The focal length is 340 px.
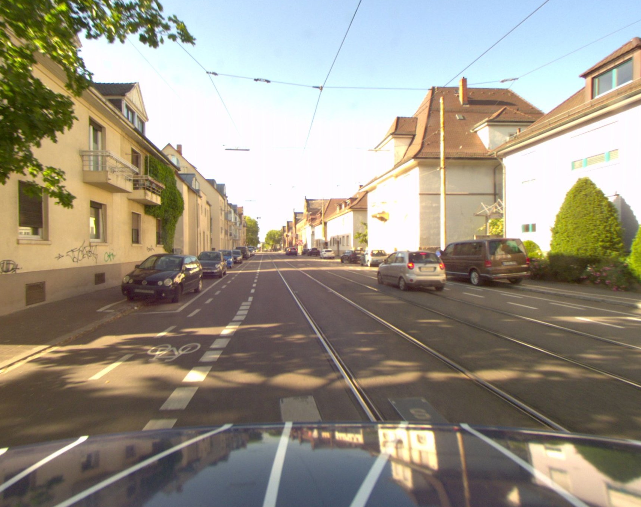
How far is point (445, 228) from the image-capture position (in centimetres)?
2424

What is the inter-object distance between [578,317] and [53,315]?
42.9ft

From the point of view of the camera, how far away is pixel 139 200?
1478 cm

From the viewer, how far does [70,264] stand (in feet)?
33.7

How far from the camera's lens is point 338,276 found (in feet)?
63.6

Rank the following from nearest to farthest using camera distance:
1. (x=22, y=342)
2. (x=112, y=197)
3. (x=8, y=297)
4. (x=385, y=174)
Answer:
(x=22, y=342)
(x=8, y=297)
(x=112, y=197)
(x=385, y=174)

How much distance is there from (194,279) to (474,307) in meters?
8.80

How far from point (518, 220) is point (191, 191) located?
2440cm

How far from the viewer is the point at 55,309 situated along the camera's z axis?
8.81 metres

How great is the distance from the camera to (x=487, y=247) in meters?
14.2

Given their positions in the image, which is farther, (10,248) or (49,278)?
(49,278)

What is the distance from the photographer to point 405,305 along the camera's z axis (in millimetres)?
9946

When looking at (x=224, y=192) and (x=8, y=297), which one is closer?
(x=8, y=297)

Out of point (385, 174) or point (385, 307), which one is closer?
point (385, 307)

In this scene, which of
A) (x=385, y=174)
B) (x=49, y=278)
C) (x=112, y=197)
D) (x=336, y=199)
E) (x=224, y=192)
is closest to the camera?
(x=49, y=278)

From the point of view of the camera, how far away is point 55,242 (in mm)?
9530

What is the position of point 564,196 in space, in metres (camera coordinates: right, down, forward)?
(11.39, -2.69, 17.33)

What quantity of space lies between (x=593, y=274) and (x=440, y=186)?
1604 cm

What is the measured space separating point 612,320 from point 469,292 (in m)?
4.71

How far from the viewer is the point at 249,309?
9.59 m

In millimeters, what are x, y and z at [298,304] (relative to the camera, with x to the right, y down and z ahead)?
(-729, 1518, 10275)

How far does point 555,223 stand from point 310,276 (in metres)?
11.4

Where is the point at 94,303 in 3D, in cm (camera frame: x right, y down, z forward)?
(-709, 154, 1006)
